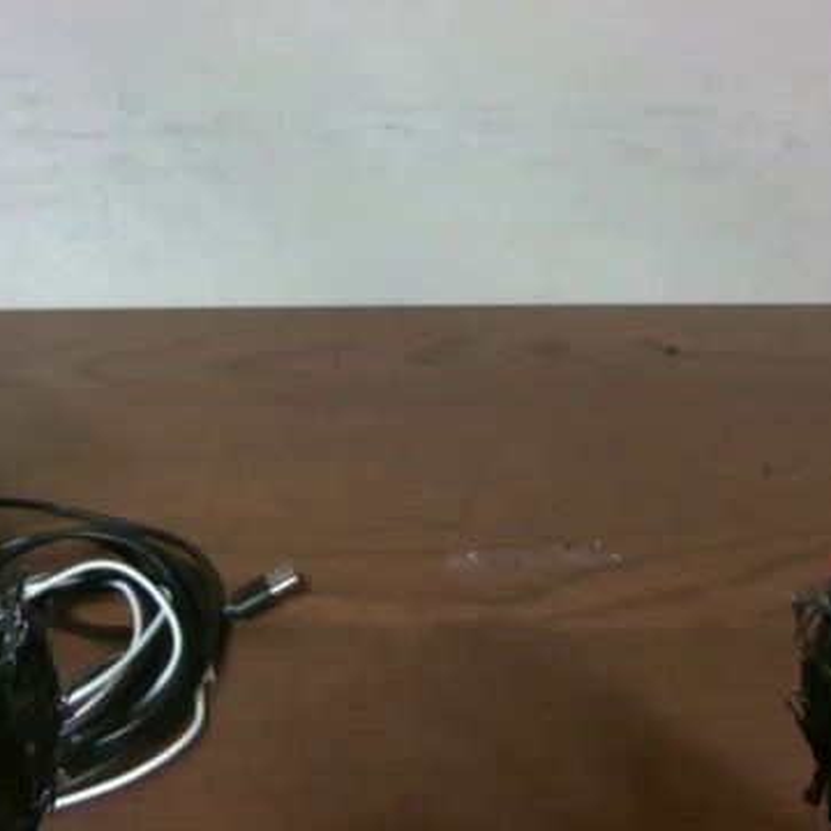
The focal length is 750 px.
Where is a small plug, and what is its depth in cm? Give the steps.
Pixel: (266, 589)
Endpoints: (226, 615), (295, 572)
Size in pixels = sqrt((295 - 226)^2 + (615 - 572)^2) = 81 px
True size: about 3.4 cm
Distance = focal length * true size / size in pixels = 750 * 3.4 / 81 = 31.5 cm
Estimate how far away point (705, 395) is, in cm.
48.2
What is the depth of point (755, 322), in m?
0.573
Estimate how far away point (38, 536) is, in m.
0.359
